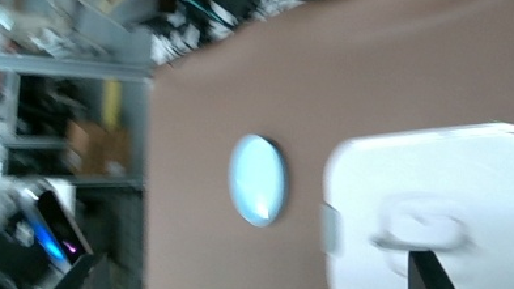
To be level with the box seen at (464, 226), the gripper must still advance 14 inches.
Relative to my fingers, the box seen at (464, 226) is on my right.
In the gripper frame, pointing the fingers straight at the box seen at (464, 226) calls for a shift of 8 inches to the right and 6 inches down.
